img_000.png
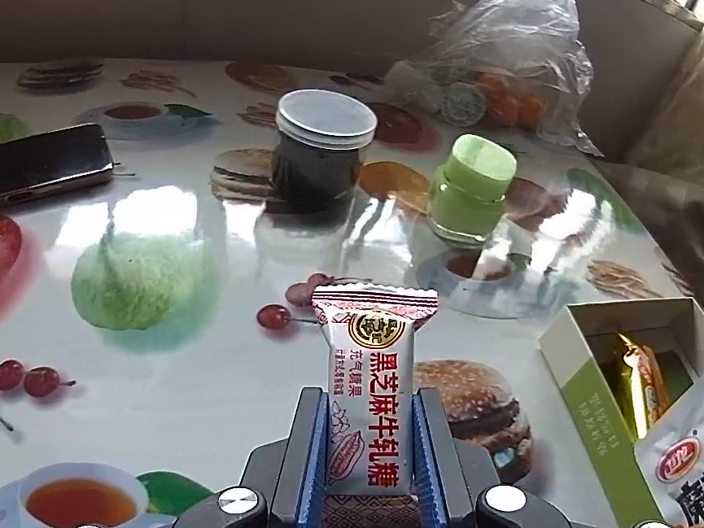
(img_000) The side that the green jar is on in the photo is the right.
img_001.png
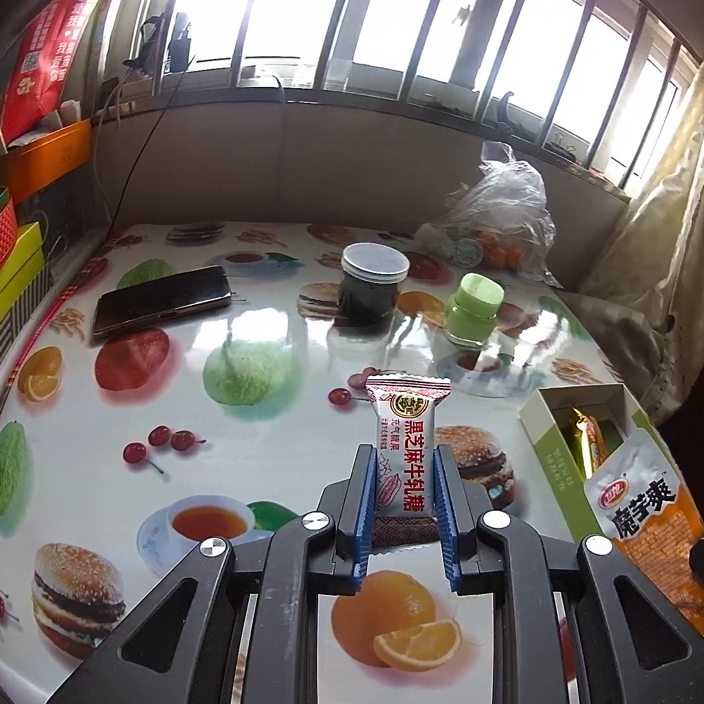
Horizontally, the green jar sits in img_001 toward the right.
